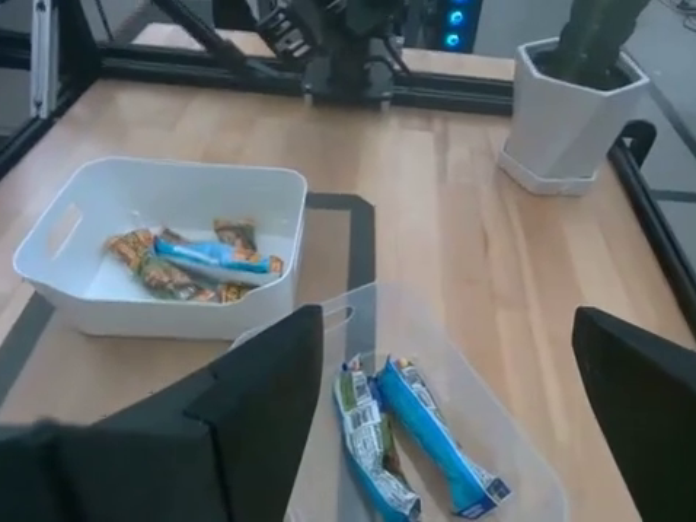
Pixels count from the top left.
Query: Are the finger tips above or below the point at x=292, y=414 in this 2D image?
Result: The finger tips appear above the point at x=292, y=414 in the 2D image.
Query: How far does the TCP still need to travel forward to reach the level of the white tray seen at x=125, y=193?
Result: 33.8 centimetres ahead.
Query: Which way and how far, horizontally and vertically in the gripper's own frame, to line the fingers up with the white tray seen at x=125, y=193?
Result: It's 27.5 centimetres left and 4.1 centimetres down.
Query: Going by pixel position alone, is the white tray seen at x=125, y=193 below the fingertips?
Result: No.
